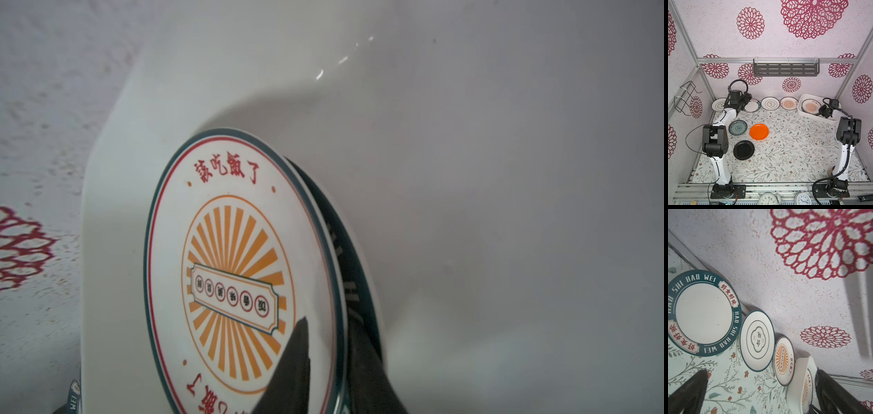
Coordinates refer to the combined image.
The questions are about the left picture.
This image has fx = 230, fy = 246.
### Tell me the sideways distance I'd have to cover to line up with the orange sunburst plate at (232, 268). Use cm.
5.6 left

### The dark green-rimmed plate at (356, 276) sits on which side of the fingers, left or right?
right

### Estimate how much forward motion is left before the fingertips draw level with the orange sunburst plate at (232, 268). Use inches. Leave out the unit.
1.8

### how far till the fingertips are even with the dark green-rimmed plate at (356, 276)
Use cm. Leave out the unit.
0.8

